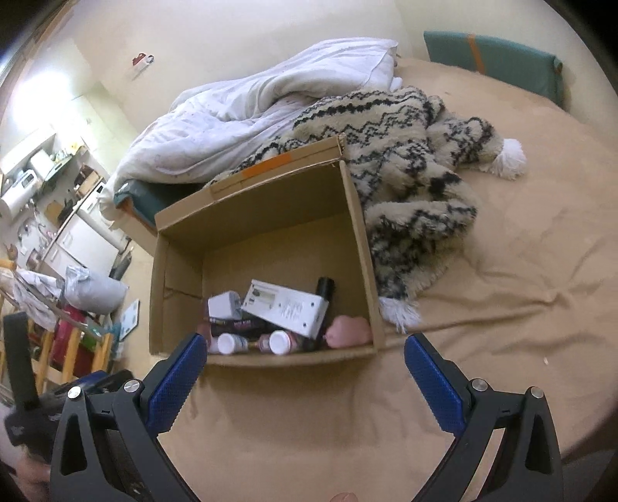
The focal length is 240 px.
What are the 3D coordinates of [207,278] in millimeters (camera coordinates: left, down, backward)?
(167, 18, -375)

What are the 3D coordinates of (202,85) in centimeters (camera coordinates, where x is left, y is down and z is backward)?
(71.6, -125.2, -114.7)

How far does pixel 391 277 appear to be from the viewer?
0.867ft

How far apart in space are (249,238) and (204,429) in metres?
0.30

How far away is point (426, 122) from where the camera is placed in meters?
0.33

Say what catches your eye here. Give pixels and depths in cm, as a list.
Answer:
- box (359,231): 20.3 cm

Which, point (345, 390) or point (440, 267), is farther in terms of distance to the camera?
point (440, 267)

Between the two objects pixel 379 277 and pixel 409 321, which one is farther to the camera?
pixel 379 277

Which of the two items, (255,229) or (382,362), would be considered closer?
(382,362)

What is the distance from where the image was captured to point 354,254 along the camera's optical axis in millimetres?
293

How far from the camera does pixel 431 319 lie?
0.754 ft

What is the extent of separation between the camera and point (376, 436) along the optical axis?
187 millimetres

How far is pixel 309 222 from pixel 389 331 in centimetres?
18.1

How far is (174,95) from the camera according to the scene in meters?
1.15

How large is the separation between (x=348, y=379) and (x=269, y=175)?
0.36 m

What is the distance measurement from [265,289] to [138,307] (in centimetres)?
159.7

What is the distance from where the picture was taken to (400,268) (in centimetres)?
26.6

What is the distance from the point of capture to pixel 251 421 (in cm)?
24.2
